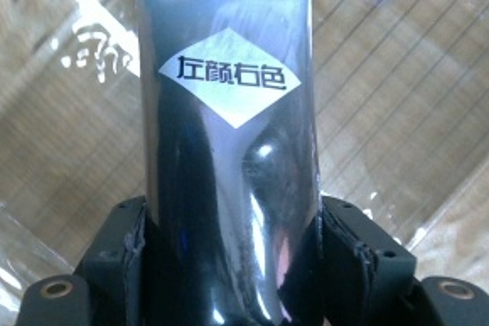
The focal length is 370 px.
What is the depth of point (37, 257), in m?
0.138
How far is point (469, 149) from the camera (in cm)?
13.5
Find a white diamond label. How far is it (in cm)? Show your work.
Pixel: (223, 70)
Edges: (191, 46), (270, 104)
Span in pixels = √((270 − 191)² + (104 − 46)²) = 98 px
Real span ≈ 2.1 cm
Distance = focal length × real span ÷ span in pixels = 370 × 2.1 ÷ 98 = 7.9 cm
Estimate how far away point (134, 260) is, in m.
0.074
